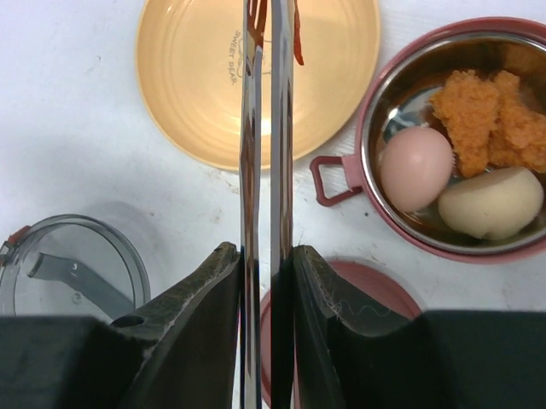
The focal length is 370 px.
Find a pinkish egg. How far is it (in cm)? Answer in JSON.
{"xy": [417, 161], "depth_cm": 24.3}
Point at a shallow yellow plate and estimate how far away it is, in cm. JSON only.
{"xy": [188, 53], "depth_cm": 32.2}
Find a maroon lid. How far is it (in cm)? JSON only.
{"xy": [369, 280], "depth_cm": 28.8}
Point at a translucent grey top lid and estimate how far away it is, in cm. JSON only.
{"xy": [72, 273], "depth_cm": 34.7}
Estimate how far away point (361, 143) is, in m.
0.238
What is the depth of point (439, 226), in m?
0.259
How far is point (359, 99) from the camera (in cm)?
26.6
